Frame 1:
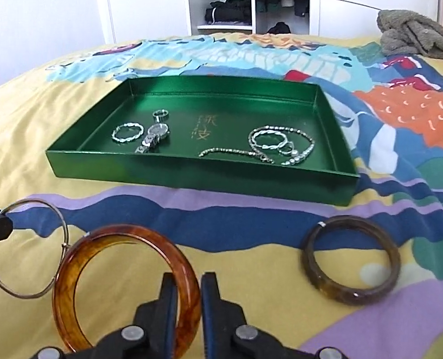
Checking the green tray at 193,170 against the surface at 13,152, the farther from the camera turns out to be the surface at 13,152.
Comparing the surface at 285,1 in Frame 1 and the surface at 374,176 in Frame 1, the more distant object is the surface at 285,1 in Frame 1.
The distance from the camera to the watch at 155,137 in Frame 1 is 28.9 centimetres.
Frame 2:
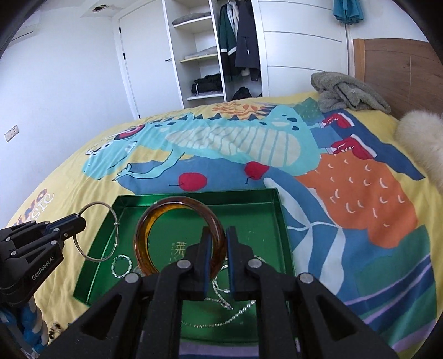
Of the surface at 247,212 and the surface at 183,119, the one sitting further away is the surface at 183,119.
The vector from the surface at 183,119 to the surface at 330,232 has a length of 71.9 centimetres.
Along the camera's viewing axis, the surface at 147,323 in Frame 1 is 7.8 centimetres out.
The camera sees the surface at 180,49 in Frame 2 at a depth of 113.0 centimetres.
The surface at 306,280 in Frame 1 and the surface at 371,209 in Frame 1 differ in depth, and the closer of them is the surface at 306,280 in Frame 1.
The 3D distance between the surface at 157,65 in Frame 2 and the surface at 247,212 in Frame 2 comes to 220.5 centimetres.
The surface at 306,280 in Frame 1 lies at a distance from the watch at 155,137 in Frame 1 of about 20.9 centimetres.
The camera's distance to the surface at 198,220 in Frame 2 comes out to 27.1 centimetres.
